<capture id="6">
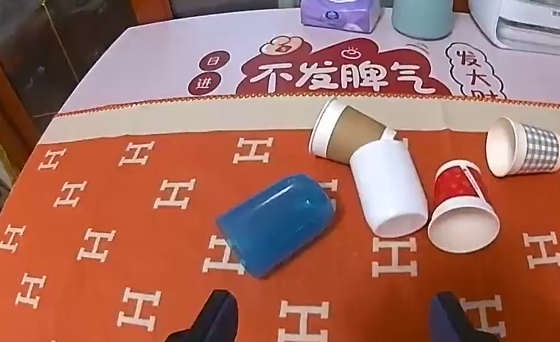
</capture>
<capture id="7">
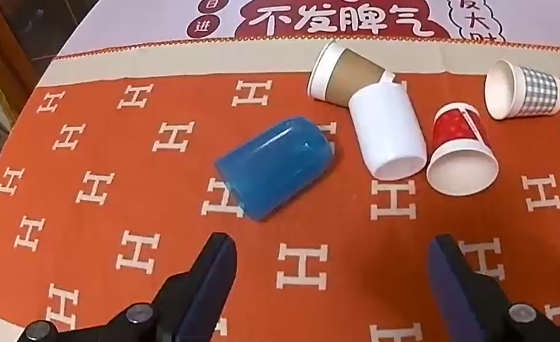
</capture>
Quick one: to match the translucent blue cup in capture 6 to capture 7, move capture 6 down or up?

Up

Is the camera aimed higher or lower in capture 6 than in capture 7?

Higher

